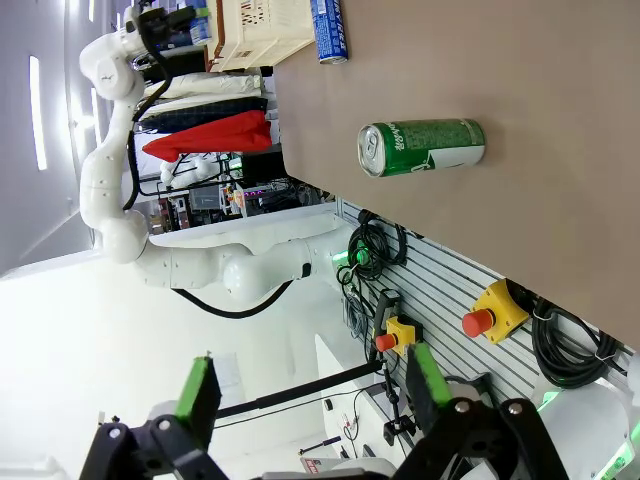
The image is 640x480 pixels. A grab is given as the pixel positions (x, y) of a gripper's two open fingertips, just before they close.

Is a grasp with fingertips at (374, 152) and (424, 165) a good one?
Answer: Yes

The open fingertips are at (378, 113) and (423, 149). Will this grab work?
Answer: Yes

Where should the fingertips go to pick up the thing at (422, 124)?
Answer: [[392, 111], [401, 184]]

